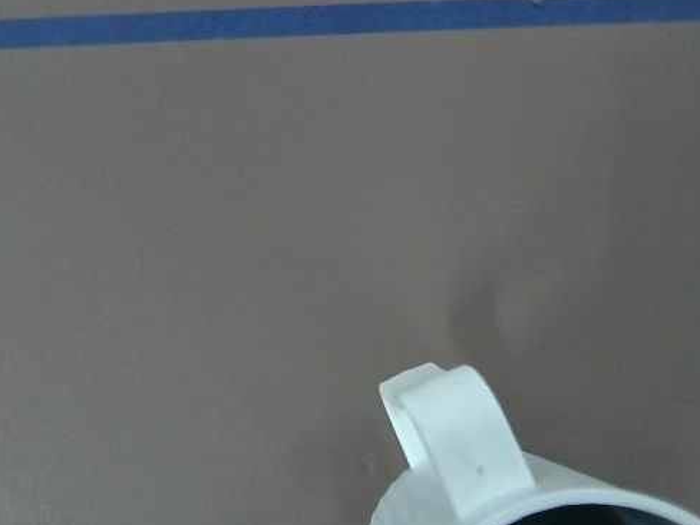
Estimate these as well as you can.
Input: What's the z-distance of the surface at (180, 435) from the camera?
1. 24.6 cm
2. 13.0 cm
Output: 1.
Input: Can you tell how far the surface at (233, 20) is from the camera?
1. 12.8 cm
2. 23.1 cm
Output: 2.
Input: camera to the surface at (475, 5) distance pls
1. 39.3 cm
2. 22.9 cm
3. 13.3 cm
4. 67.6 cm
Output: 2.
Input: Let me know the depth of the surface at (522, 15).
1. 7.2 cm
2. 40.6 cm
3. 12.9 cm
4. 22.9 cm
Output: 4.
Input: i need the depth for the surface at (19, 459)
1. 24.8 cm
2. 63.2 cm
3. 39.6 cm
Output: 1.
